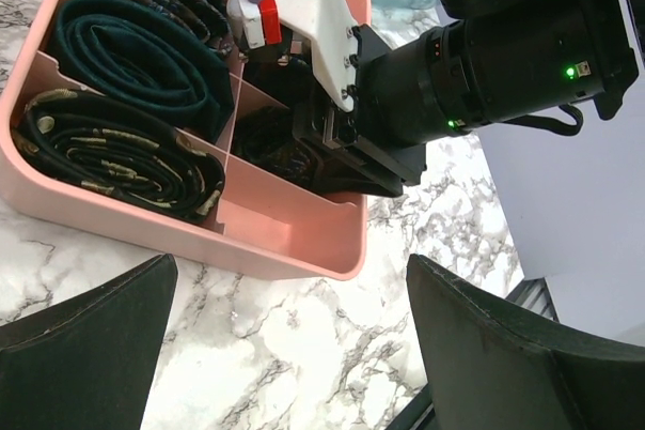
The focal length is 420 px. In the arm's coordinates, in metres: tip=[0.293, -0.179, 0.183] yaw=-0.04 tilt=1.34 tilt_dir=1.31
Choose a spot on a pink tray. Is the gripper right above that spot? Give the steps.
Pink tray: at (271, 230)
Spot straight below the gripper: (119, 313)
Gap right in the picture ~ 0.111 m
Gap up in the picture ~ 0.078 m
Picture right, in the arm's axes = (cos(yaw), sin(yaw)) = (cos(-0.04), sin(-0.04)) = (0.999, -0.040)
Picture up, in the arm's axes = (-sin(yaw), cos(yaw)) = (0.040, 0.999)
Move = gap right * picture right + gap up * picture up = 0.111 * (0.999, -0.040) + 0.078 * (0.040, 0.999) = (0.114, 0.073) m
Goal = tip + move = (0.293, -0.179) + (0.114, 0.073) = (0.407, -0.106) m
Distance to move = sqrt(0.114**2 + 0.073**2) = 0.135 m
Lined up (within 0.02 m)? 0.135 >= 0.02, so no
